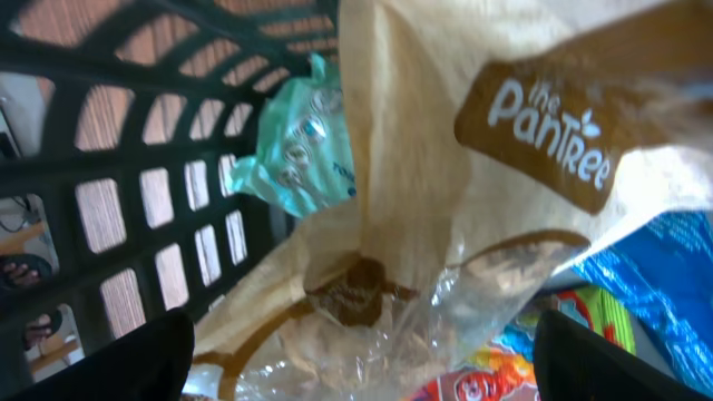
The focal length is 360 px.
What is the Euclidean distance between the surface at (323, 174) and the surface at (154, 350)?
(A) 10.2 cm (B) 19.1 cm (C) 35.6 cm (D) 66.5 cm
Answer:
A
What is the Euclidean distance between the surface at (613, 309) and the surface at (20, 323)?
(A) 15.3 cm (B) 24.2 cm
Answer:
B
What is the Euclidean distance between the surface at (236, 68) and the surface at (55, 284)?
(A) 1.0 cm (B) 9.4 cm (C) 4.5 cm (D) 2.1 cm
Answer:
B
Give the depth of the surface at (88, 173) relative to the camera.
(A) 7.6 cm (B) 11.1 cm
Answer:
B
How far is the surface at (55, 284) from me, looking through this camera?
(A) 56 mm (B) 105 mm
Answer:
B
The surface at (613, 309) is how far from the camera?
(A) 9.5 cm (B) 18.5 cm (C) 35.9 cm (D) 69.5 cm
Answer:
B
